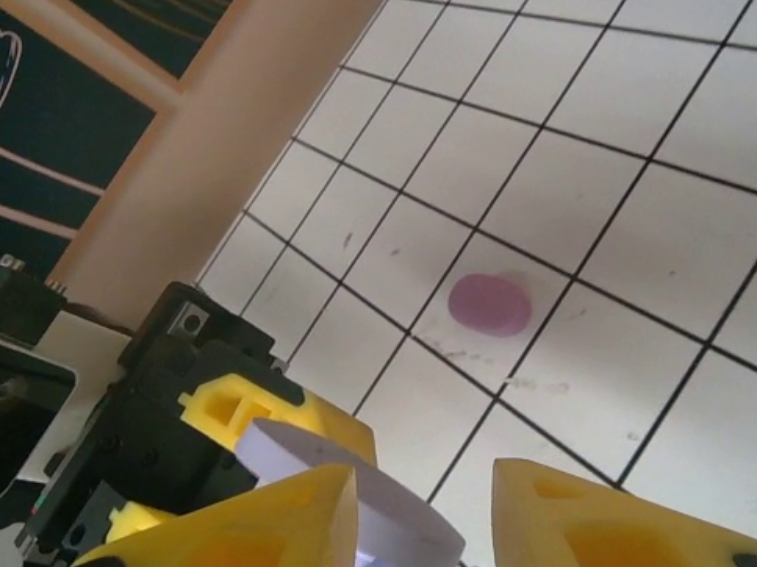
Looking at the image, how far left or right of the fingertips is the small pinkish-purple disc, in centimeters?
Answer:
5.3 centimeters right
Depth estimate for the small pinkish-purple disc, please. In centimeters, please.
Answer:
~43.5 centimeters
